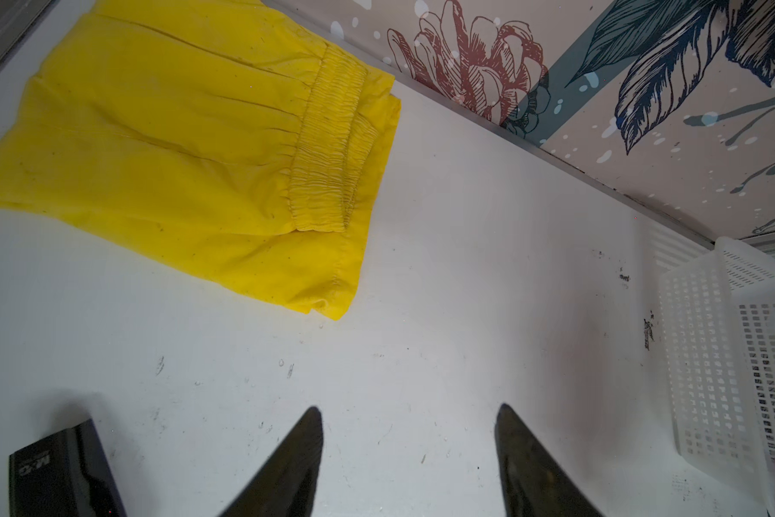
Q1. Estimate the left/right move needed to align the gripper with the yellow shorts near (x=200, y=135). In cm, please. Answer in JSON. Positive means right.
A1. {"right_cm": -17.7}

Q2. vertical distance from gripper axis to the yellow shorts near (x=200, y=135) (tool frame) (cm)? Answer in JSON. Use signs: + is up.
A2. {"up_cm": 5.9}

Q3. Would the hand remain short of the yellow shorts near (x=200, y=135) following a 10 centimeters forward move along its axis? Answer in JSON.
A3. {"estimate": true}

